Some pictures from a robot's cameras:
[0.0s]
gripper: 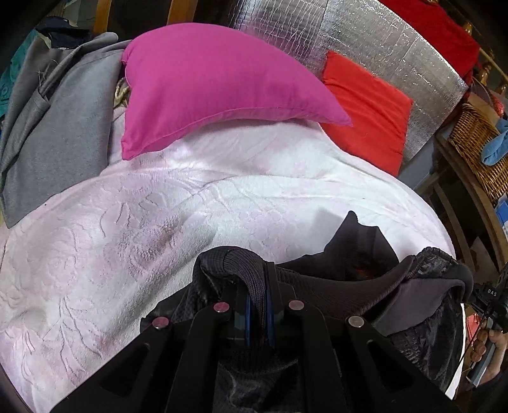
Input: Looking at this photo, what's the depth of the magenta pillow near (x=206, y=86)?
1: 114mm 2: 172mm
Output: 2: 172mm
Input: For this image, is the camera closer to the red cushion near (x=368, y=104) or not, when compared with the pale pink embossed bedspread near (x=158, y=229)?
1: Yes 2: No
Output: 2: No
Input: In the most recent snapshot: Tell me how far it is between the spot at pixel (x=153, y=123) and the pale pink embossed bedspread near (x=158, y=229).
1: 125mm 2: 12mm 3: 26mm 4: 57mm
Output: 1: 125mm
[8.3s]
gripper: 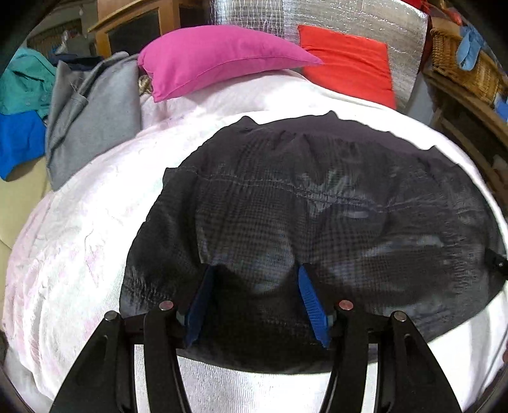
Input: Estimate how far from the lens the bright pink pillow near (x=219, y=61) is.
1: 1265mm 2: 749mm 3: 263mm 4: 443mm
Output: 3: 263mm
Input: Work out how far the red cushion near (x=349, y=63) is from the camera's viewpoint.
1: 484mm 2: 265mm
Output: 1: 484mm
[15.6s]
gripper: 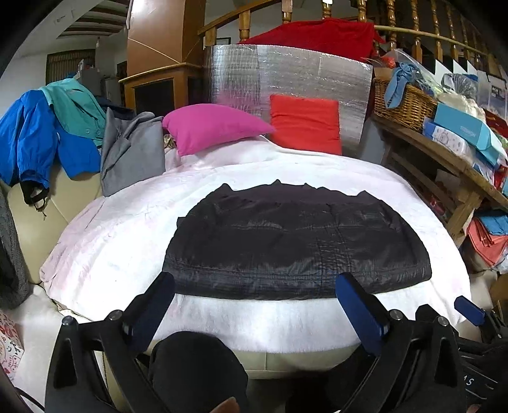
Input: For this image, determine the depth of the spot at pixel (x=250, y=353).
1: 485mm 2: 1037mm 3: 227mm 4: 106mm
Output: 3: 227mm
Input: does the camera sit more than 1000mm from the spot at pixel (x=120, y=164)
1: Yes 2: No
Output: 2: No
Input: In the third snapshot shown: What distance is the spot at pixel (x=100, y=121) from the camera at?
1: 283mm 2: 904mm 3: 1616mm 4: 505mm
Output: 4: 505mm
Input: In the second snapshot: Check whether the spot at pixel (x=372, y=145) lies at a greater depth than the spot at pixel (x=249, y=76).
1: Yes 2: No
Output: 2: No
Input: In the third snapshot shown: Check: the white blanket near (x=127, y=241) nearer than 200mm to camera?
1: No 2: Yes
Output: 1: No
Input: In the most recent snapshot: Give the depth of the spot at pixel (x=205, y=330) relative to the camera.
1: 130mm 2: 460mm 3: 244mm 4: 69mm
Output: 3: 244mm
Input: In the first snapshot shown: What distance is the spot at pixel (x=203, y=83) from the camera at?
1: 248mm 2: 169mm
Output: 2: 169mm
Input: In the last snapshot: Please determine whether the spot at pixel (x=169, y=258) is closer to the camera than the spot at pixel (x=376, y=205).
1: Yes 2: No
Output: 1: Yes
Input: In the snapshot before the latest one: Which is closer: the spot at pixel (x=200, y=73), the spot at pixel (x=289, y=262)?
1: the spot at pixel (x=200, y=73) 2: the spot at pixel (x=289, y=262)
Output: 2: the spot at pixel (x=289, y=262)
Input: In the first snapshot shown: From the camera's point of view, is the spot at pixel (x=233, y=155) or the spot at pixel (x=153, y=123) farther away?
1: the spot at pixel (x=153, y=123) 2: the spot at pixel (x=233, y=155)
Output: 2: the spot at pixel (x=233, y=155)
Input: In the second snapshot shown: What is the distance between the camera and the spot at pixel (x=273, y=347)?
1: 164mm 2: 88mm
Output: 2: 88mm
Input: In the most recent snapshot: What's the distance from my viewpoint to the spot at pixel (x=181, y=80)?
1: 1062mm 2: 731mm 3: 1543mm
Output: 2: 731mm
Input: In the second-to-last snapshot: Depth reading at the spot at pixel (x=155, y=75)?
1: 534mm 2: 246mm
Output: 2: 246mm
